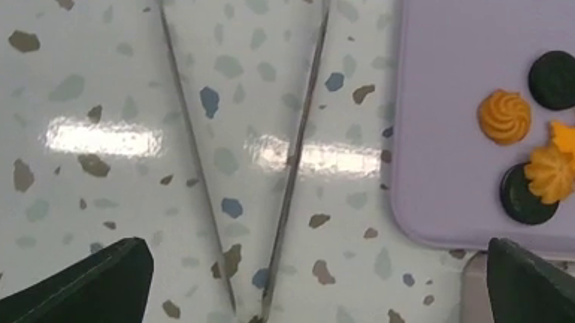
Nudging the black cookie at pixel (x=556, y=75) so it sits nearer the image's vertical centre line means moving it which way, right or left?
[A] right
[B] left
[B]
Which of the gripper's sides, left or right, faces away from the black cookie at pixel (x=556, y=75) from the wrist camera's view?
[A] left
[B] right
[A]
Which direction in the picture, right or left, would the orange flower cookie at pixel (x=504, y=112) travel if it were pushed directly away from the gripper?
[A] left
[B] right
[B]
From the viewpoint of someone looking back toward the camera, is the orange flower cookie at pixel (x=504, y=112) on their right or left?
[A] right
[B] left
[B]
